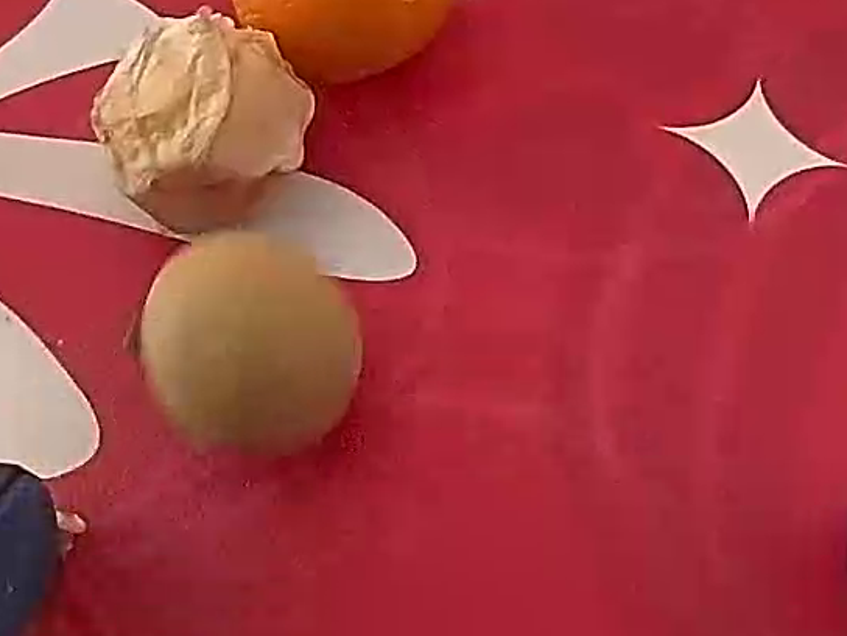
> Which side, left or right, should the arm veer to avoid clipping the brown kiwi located at x=251, y=343?
Right
> For a person standing where the camera is and facing the same way, which hand, right or left, is farther from the brown kiwi located at x=251, y=343?
Right
